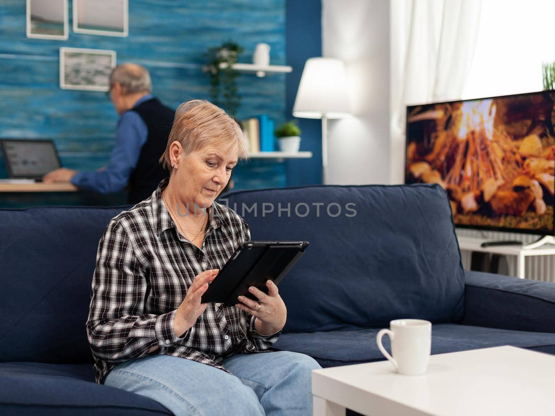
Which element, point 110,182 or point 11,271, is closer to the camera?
point 11,271

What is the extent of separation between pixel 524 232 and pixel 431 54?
1297 millimetres

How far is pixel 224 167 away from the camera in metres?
1.60

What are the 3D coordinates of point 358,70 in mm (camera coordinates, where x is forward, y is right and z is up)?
(4331, 535, 909)

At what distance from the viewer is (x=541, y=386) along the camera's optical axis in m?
1.12

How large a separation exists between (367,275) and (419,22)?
2074mm

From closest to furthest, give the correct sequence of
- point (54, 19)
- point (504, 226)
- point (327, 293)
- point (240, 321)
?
point (240, 321), point (327, 293), point (504, 226), point (54, 19)

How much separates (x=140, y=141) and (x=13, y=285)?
5.70ft

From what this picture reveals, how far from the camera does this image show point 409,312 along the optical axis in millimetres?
2186

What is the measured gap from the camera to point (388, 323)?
2.18 metres

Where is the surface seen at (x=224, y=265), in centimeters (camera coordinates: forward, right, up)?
(144, -12, -13)

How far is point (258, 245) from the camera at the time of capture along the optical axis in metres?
1.31

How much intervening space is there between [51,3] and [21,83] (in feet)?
1.72

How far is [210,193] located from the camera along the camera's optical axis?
1.59m

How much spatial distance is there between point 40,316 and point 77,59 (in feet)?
8.48

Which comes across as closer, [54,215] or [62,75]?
[54,215]

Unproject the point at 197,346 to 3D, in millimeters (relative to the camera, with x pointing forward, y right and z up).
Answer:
(1517, -186, -321)

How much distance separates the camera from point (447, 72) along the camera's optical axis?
356 centimetres

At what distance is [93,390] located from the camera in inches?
52.2

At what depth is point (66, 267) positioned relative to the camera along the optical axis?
181 cm

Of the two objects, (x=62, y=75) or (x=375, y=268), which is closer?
(x=375, y=268)

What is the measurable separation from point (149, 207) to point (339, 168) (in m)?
3.12

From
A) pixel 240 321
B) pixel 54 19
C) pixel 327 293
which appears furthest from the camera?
pixel 54 19
